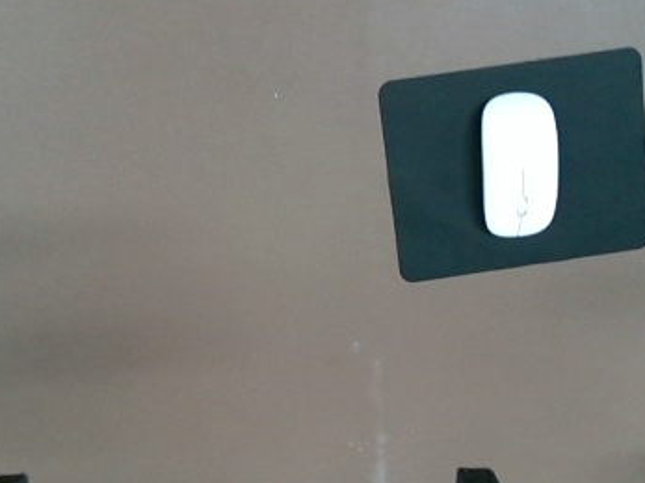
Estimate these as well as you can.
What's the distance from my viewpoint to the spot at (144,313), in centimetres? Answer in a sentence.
From the lens, the spot at (144,313) is about 58.4 cm away.
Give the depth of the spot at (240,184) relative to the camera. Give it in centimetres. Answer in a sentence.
The distance between the lens and the spot at (240,184) is 56.3 cm.
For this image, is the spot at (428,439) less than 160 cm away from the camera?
Yes.
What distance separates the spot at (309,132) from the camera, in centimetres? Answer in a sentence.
The camera sees the spot at (309,132) at a depth of 55.6 cm.
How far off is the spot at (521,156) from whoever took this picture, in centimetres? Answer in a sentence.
From the lens, the spot at (521,156) is about 56.6 cm away.
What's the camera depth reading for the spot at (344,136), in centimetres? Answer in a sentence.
The estimated depth of the spot at (344,136) from the camera is 55.9 cm.
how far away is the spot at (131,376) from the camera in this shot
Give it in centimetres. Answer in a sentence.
Looking through the camera, the spot at (131,376) is about 59.6 cm away.
